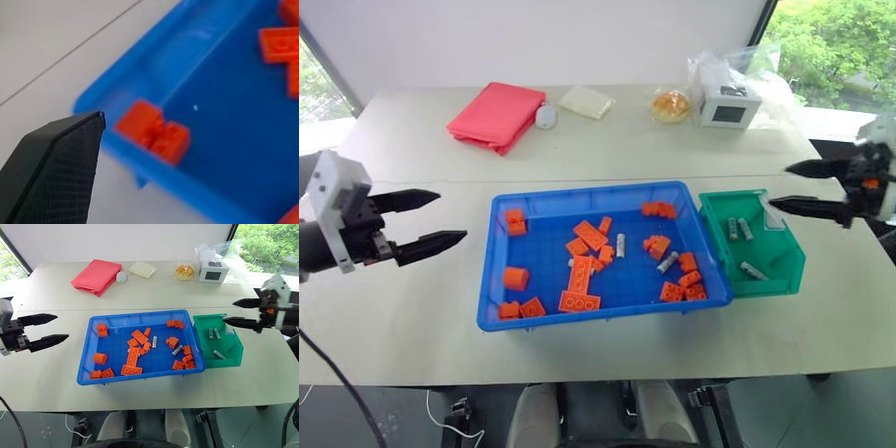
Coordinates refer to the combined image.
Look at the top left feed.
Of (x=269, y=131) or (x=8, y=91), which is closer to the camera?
(x=269, y=131)

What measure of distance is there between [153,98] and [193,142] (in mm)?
43

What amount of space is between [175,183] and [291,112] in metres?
0.114

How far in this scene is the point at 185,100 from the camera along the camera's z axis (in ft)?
0.935

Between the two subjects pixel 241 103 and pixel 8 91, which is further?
pixel 8 91

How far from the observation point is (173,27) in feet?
0.844

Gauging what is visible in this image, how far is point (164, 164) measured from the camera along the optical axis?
0.692 feet

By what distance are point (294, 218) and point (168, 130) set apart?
9.3 centimetres

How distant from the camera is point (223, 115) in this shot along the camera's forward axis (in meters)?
0.273

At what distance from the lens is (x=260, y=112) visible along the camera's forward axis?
271mm

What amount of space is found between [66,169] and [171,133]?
0.170 metres

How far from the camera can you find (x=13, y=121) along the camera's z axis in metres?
0.302

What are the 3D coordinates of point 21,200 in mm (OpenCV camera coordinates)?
(-20, 14, 66)

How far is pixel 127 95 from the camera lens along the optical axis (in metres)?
0.252

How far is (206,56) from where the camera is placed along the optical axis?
305mm

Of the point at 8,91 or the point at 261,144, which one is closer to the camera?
the point at 261,144

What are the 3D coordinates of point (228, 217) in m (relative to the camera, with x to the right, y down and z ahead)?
(0.039, 0.052, 0.191)
